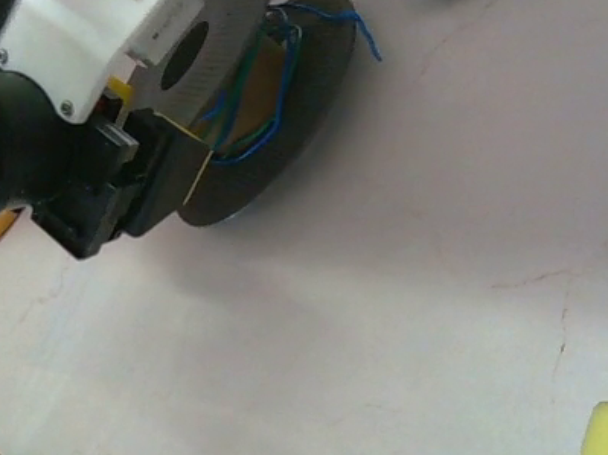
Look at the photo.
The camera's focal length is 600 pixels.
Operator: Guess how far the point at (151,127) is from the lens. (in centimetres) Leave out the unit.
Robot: 27
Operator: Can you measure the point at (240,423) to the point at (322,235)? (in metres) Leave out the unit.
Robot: 0.13
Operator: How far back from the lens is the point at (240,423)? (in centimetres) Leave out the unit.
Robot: 37
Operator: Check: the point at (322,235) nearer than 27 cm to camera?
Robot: No.
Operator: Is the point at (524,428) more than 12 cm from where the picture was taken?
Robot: Yes.
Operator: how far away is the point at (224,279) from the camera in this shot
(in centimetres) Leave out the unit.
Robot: 42
